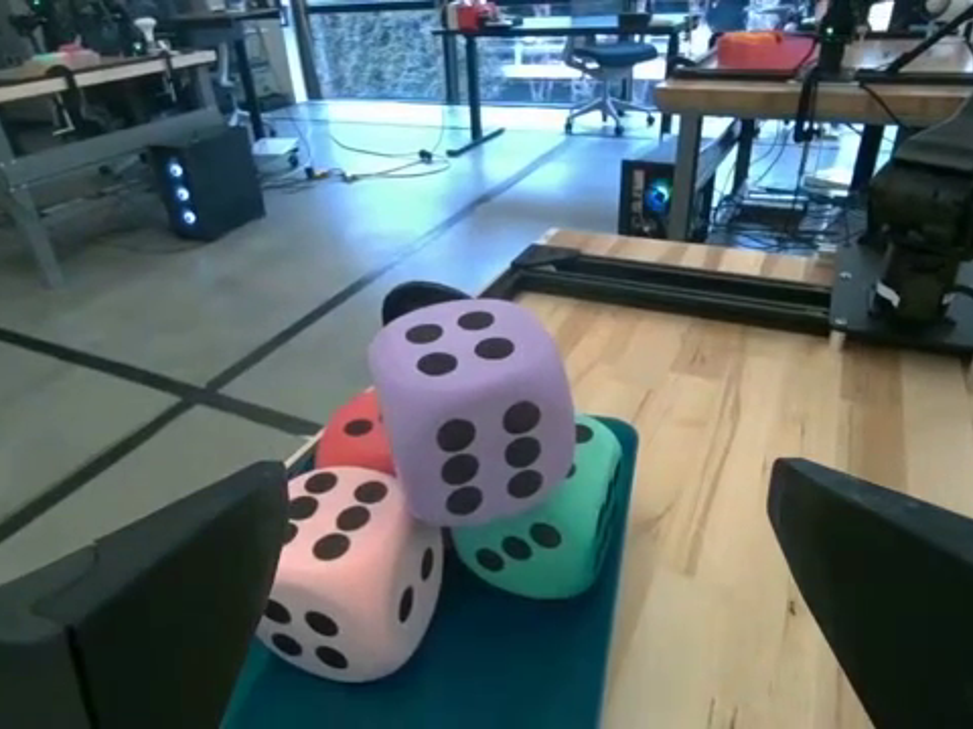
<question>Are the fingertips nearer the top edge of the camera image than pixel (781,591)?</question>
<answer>Yes.</answer>
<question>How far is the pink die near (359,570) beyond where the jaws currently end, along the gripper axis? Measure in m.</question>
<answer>0.146 m from the fingertips.</answer>
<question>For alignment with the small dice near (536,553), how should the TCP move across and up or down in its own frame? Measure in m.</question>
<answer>The in-plane displacement from the gripper axis to the small dice near (536,553) amounts to 0.019 m to the right and 0.149 m down.</answer>
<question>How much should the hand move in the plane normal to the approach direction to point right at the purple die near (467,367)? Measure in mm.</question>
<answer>To line the gripper up with the purple die near (467,367) in its own frame, it should move 16 mm to the left and 38 mm down.</answer>
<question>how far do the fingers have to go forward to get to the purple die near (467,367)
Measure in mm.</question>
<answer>Approx. 163 mm.</answer>
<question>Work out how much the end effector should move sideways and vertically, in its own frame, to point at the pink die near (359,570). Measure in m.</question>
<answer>The sideways and vertical offset from the gripper's axis to the pink die near (359,570) is 0.063 m to the left and 0.126 m down.</answer>
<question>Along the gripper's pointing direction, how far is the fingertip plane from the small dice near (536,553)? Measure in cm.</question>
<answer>About 18.9 cm.</answer>
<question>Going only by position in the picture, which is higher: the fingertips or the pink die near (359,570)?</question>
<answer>The fingertips are higher in the picture.</answer>
